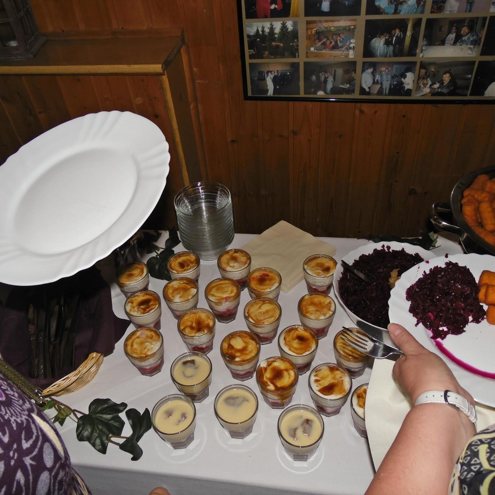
**Question:** Looking from the camera, how much further away is the shiny silver serving utensil @ column 368, row 344 than the white wristwatch @ column 448, row 401?
A. 6 in
B. 9 in
**Answer:** A

**Question:** Relative to the camera, is the wicker basket farther off than the beige paper napkin @ column 286, row 252?
A. No
B. Yes
**Answer:** A

**Question:** I'd like the distance from the camera to the spot at column 47, row 160.
A. 4 in
B. 19 in
C. 9 in
D. 42 in
**Answer:** D

**Question:** Need depth of the spot at column 465, row 35 from the camera.
A. 52 in
B. 81 in
**Answer:** A

**Question:** how far between the shiny silver serving utensil @ column 368, row 344 and the beige paper napkin @ column 286, row 252
A. 13 in
B. 4 in
C. 2 in
D. 7 in
**Answer:** A

**Question:** Tell me the distance from the viewpoint to the spot at column 463, row 329.
A. 58 in
B. 36 in
C. 94 in
D. 22 in
**Answer:** B

